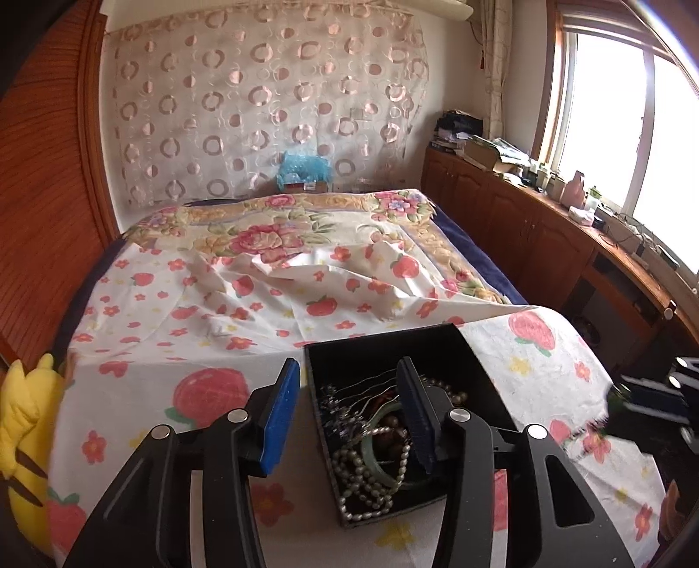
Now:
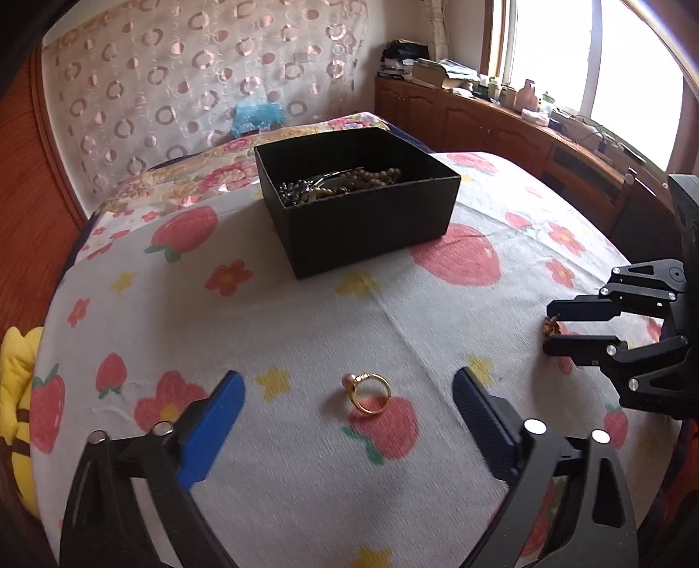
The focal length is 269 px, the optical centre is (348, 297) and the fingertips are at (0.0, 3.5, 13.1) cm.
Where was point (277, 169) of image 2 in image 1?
[328, 374]
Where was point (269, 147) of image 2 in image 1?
[322, 350]
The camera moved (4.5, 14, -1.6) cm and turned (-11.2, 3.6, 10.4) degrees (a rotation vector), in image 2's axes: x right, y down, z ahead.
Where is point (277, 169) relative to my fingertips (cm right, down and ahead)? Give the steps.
Match in image 1: (328, 374)
Lens distortion: too large to triangulate
Estimated depth ~ 22.5 cm
Right of the camera ~ -6.7 cm
Down from the camera ~ -11.9 cm
Offset = (right, down, depth) - fingertips = (-6.7, -11.9, 22.5) - (0.0, 3.5, 13.1) = (-6.7, -15.4, 9.4) cm
Would the fingertips close on that exact spot? no
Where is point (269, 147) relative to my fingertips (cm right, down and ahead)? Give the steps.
Match in image 1: (322, 350)
Lens distortion: too large to triangulate
Estimated depth ~ 20.8 cm
Right of the camera ~ -7.2 cm
Down from the camera ~ -13.5 cm
Offset = (right, down, depth) - fingertips = (-7.2, -13.5, 20.8) - (0.0, 3.5, 13.1) = (-7.2, -17.0, 7.7) cm
Would the fingertips close on that exact spot? no
